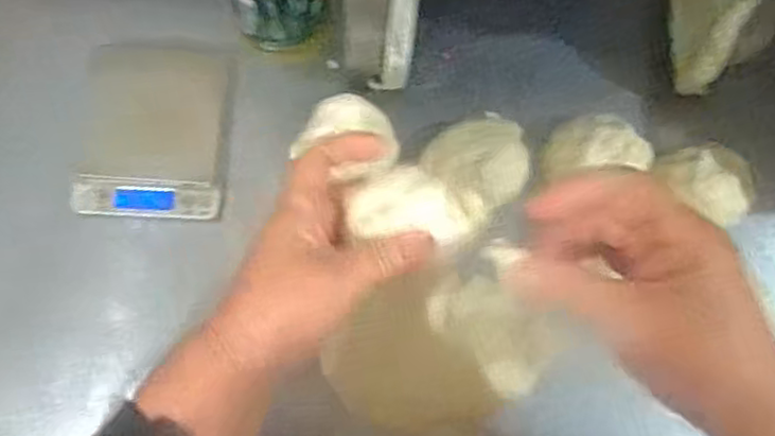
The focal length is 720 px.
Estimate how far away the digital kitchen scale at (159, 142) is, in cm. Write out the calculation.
Endpoints: (150, 44), (150, 219)
Real span ≈ 13.1 cm
Span in pixels = 219 − 44 = 175 px
Distance = focal length × real span ÷ span in pixels = 720 × 13.1 ÷ 175 = 53.9 cm
